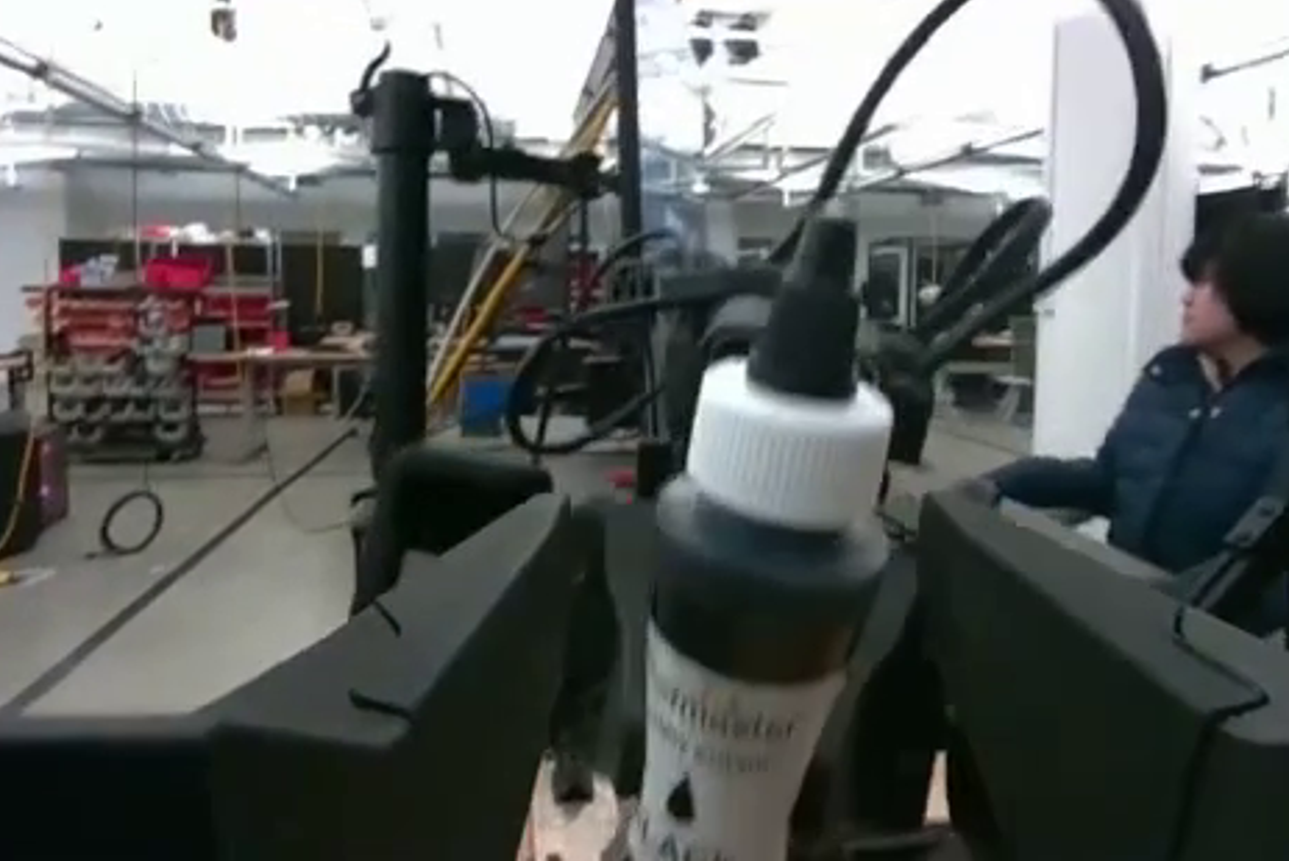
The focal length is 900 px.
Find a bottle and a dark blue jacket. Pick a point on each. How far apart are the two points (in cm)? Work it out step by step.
Bottle: pixel (775, 550), depth ≈ 11.8 cm
Dark blue jacket: pixel (1176, 475), depth ≈ 120.8 cm
Difference in the image plane ≈ 68.2 cm
Depth difference = 120.8 - 11.8 = 109.0 cm
Distance = sqrt(difference in the image plane^2 + depth difference^2) = sqrt(68.2^2 + 109.0^2) = 128.6 cm
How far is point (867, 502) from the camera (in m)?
0.120
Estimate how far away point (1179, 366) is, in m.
1.275
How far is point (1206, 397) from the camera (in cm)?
121.5
